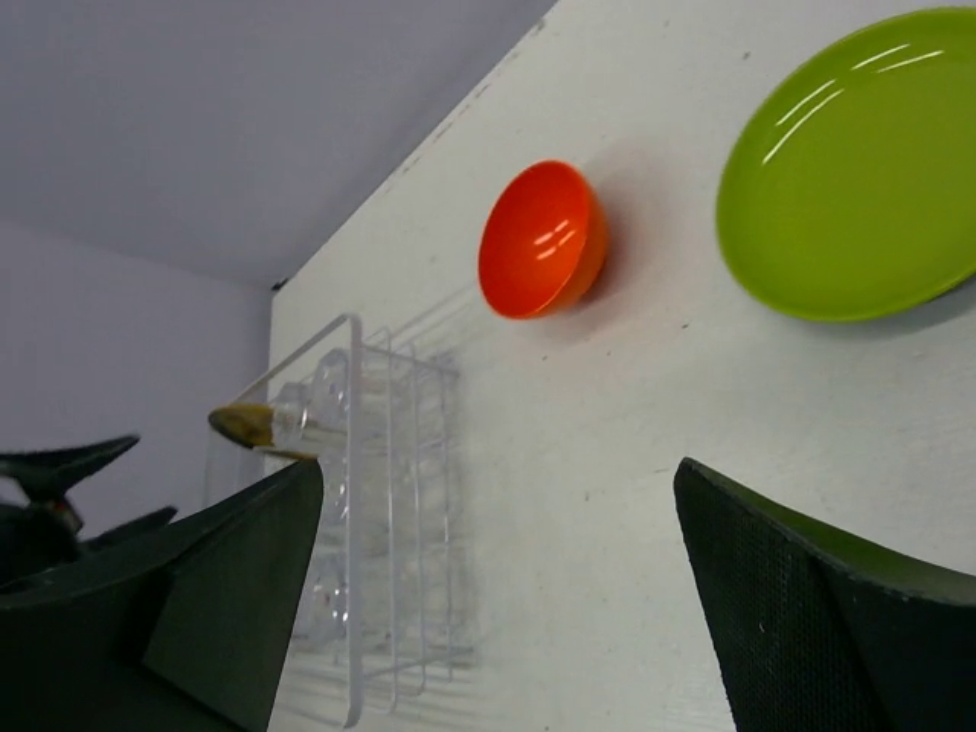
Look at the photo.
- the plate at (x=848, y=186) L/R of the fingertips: right
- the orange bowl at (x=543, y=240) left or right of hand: right
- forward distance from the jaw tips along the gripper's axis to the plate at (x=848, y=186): 18 centimetres
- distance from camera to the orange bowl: 45 centimetres
